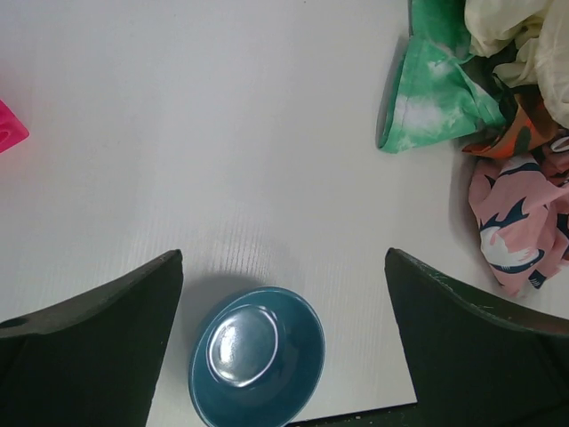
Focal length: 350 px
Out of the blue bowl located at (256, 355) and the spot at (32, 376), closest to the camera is the spot at (32, 376).
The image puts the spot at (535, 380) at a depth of 6.1 centimeters.
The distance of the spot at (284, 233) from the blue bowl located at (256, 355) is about 11.3 centimeters.
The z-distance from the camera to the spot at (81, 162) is 25.0 centimeters.
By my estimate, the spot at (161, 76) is 27.7 centimeters from the camera.
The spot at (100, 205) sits 25.6 centimeters from the camera.
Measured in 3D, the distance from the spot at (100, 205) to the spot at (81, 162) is 3.3 centimeters.
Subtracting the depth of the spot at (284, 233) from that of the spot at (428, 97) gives 6.9 centimeters.
